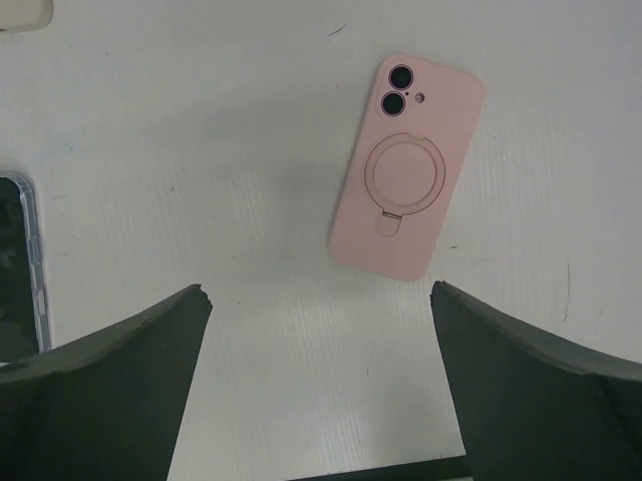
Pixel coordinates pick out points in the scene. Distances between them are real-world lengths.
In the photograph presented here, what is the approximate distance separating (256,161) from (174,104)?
2.72 inches

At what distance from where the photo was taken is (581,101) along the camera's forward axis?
0.899 feet

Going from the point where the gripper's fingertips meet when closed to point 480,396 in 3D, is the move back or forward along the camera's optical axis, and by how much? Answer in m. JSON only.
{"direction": "back", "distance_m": 0.045}

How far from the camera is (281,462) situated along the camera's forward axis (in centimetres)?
33.1

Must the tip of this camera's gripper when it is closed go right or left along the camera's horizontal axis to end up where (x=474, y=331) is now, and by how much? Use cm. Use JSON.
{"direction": "right", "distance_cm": 4.4}

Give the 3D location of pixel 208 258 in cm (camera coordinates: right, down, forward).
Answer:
(-8.6, 0.9, 29.6)

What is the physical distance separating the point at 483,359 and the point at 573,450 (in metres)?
0.036

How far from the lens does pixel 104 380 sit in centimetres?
8.1

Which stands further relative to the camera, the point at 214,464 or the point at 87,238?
the point at 214,464

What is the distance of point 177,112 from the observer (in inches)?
10.82

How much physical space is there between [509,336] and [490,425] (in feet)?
0.085

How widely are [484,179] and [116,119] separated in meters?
0.268

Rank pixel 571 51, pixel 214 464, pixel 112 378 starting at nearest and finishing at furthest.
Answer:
1. pixel 112 378
2. pixel 571 51
3. pixel 214 464

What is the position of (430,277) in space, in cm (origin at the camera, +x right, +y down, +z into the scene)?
(8.3, 2.4, 30.0)

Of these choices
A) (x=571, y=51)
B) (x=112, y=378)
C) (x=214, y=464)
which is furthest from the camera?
(x=214, y=464)

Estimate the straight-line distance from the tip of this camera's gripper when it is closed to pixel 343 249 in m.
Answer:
0.147

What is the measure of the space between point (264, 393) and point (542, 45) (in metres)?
0.330

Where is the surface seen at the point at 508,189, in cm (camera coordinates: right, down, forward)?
(13.7, -4.1, 28.7)

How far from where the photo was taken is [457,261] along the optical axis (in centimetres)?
29.7

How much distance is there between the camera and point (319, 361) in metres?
0.313

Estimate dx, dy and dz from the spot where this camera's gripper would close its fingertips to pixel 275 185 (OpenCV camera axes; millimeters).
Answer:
(-33, -61, 137)

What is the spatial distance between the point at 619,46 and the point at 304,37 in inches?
8.52

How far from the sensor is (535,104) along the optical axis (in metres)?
0.274

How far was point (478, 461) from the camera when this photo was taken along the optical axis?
0.350ft

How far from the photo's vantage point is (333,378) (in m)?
0.316

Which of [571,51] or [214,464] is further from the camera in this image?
[214,464]
